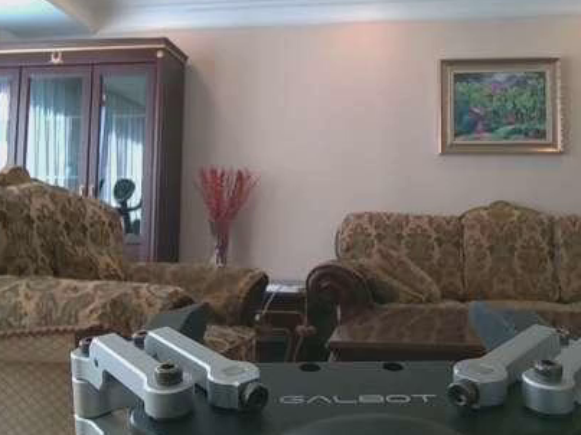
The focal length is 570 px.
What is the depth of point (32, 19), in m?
3.950
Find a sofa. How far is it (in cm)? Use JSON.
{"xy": [509, 255], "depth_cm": 331.1}
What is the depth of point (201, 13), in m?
4.032
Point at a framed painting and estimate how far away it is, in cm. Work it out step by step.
Position in the image: (500, 105)
Opposite edges: (441, 107), (563, 105)
Span in the image = √((563 − 441)² + (107 − 105)²) = 122 px
Actual span ≈ 77.2 cm
Distance from the camera = focal length × actual span ÷ span in the image = 570 × 77.2 ÷ 122 = 360.7 cm
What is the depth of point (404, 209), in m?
3.726
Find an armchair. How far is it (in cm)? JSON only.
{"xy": [19, 320], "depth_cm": 146.6}
